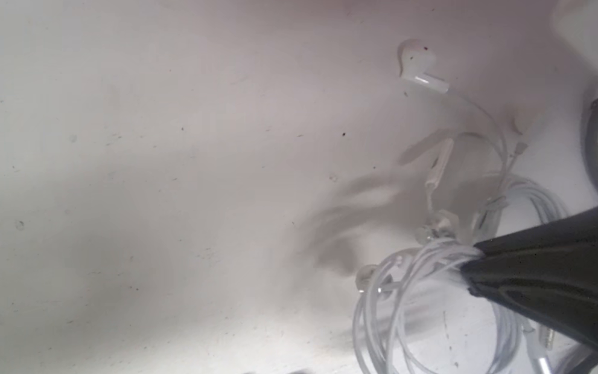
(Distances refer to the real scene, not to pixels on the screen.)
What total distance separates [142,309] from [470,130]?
7.30 inches

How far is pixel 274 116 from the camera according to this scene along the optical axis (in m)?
0.21

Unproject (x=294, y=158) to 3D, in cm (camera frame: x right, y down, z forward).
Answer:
(-0.4, -1.2, 21.0)

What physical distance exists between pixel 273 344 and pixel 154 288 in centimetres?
6.3

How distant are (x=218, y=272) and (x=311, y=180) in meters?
0.06

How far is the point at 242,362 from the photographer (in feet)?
0.61

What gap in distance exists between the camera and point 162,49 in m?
0.20

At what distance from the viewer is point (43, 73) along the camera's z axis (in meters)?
0.18

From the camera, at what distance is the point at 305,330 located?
0.20 metres

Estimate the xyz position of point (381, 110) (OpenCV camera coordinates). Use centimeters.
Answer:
(3.7, -3.4, 22.7)

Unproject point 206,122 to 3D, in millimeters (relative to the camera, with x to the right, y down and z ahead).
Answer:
(-46, -29, 199)

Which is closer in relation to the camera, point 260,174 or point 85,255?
point 85,255

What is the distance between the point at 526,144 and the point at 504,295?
10.4 cm

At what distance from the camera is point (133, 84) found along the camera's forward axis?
190 mm

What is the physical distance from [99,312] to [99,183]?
58 millimetres

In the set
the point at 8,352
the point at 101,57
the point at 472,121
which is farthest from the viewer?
the point at 472,121

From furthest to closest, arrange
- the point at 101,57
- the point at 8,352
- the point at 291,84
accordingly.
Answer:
the point at 291,84, the point at 101,57, the point at 8,352

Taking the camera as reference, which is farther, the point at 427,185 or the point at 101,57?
the point at 427,185

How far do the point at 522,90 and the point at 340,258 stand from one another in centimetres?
12.6

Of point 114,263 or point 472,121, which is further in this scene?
point 472,121

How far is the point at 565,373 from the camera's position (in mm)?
237

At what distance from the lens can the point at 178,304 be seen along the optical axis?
0.596ft

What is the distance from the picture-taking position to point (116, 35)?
191 millimetres
